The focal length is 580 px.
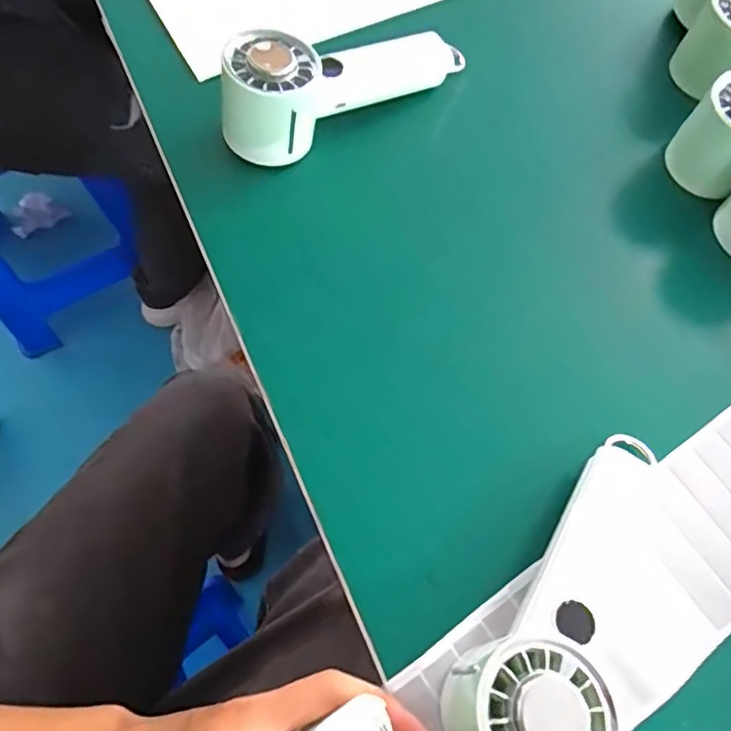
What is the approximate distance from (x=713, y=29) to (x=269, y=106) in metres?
0.335

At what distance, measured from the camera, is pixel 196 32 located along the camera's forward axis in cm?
69.7

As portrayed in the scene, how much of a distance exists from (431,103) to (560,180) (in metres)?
0.113

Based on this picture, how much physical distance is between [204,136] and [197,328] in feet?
2.031

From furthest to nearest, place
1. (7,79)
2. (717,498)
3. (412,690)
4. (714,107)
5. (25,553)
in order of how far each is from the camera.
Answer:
(7,79)
(25,553)
(714,107)
(717,498)
(412,690)

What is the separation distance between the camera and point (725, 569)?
32.9cm

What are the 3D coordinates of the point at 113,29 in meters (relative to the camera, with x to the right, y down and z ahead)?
(-0.196, -0.262, 0.453)

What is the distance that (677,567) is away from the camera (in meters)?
0.325

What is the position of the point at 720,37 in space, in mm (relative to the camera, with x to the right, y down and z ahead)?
(260, -241, 426)

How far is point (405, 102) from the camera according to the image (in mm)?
428

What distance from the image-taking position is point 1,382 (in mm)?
1293

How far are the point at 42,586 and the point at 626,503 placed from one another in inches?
17.43

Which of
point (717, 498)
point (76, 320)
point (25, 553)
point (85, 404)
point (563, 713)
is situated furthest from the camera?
point (85, 404)

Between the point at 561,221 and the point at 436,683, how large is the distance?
323 millimetres

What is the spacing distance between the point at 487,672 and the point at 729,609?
0.165m

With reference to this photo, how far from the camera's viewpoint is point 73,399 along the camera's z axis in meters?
1.258

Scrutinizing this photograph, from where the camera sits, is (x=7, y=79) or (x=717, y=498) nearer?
(x=717, y=498)

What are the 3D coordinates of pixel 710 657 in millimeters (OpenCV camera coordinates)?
(184, 156, 311)

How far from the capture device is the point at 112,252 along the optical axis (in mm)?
1038

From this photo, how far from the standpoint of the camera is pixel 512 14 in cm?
46.1

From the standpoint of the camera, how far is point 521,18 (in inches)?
18.22

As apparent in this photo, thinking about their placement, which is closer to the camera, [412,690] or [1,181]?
[412,690]

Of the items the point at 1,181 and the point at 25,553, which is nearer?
the point at 25,553
